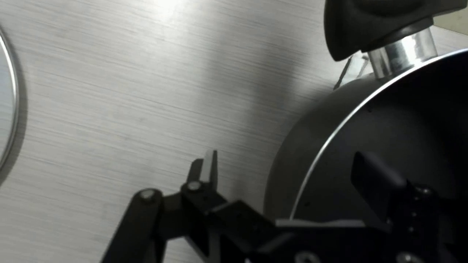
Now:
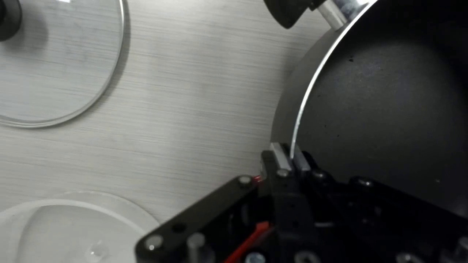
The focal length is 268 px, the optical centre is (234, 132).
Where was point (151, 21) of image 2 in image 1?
[52, 124]
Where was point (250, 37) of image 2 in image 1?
[167, 156]
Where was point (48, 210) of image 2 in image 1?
out of view
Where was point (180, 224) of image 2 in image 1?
on the gripper
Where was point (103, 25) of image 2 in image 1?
out of view
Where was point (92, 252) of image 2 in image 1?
out of view
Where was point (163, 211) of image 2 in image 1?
out of view
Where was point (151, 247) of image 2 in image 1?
on the gripper
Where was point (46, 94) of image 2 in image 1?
out of view
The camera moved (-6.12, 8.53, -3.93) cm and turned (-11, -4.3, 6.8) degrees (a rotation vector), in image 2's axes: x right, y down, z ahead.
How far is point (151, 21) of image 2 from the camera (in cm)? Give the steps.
Match in image 1: (52, 124)
Lens distortion: small
Without the rotation = (52, 124) rotated by (11, 4.3, -6.8) degrees = (75, 93)
Shift in x = 75 − 151 = -76 px
Pixels from centre = 75 − 234 = -159 px
Depth = (focal length × move right − pixels from centre × move ahead) / shift = (268 × (-6.12) − (-159) × (-3.93)) / (-76) = (-1640.16 − 624.87) / (-76) = -2265.03 / (-76) = 29.8 cm
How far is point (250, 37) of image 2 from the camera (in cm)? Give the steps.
Match in image 1: (167, 156)
Lens distortion: small
Without the rotation = (167, 156) rotated by (11, 4.3, -6.8) degrees = (188, 111)
Shift in y = 111 − 37 = 74 px
Pixels from centre = 111 − 132 = -21 px
Depth = (focal length × move down − pixels from centre × move ahead) / shift = (268 × 8.53 − (-21) × (-3.93)) / 74 = (2286.04 − 82.53) / 74 = 2203.51 / 74 = 29.8 cm
